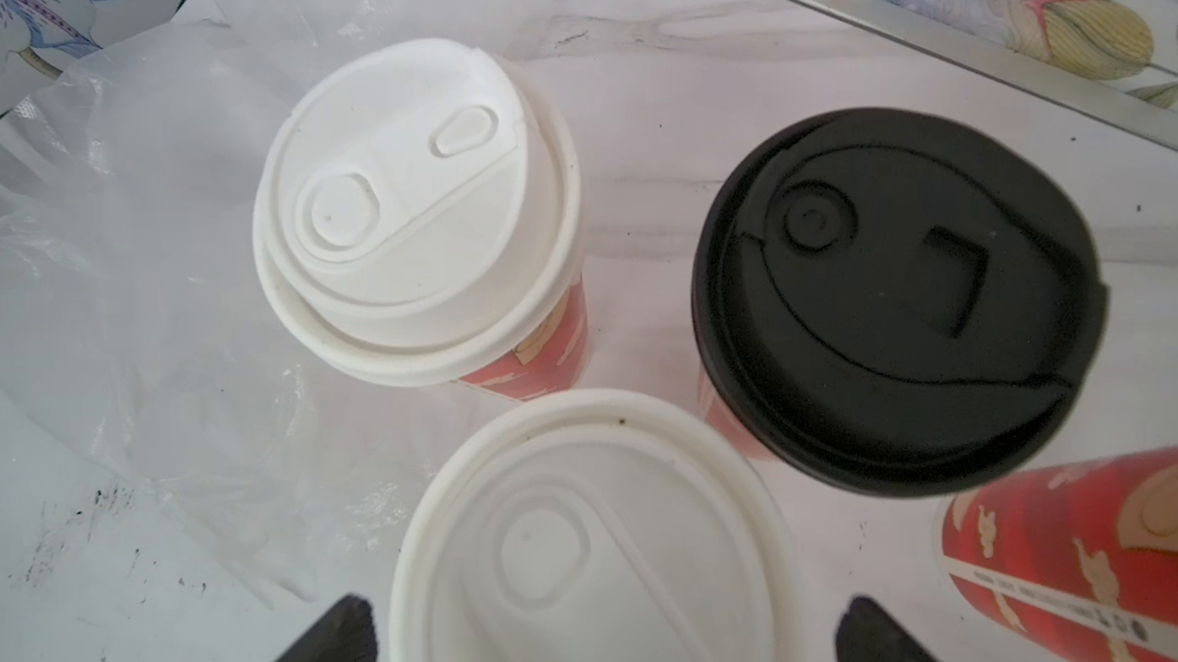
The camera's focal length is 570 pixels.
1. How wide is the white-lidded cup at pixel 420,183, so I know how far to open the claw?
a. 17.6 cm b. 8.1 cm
b.
